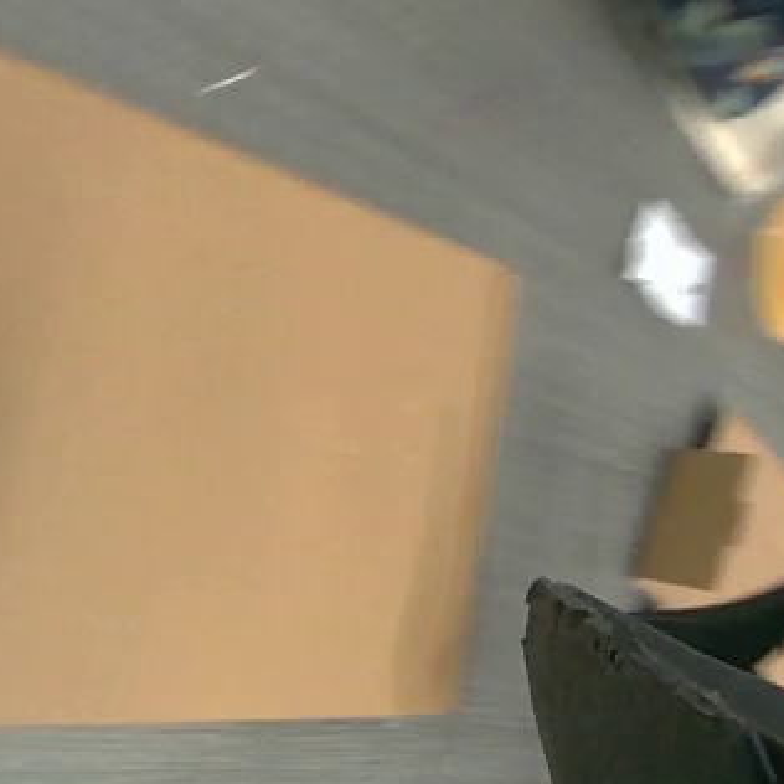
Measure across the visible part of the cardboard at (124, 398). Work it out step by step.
Physical size ≈ 17.7 cm
Edge pixels: (68, 722), (171, 128)
Apparent size = √((171 - 68)² + (722 - 128)²) = 603 px
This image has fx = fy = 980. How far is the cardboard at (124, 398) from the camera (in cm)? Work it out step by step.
Depth = focal length · physical size / apparent size = 980 · 17.7 / 603 = 28.8 cm
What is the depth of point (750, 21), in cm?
46.7
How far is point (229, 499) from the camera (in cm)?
31.2
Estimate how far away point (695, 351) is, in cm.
60.6
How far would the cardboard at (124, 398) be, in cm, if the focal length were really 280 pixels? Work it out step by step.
Depth = focal length · physical size / apparent size = 280 · 17.7 / 603 = 8.2 cm
